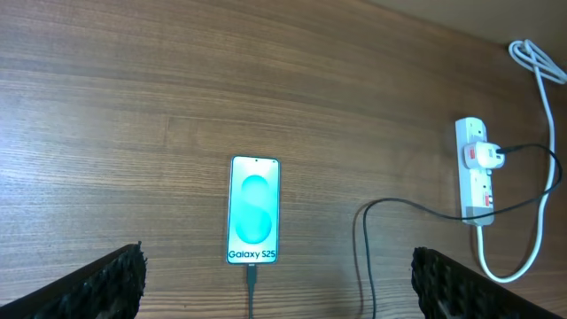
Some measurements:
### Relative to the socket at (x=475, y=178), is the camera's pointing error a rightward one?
No.

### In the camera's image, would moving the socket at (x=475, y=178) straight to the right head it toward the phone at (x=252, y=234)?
No.

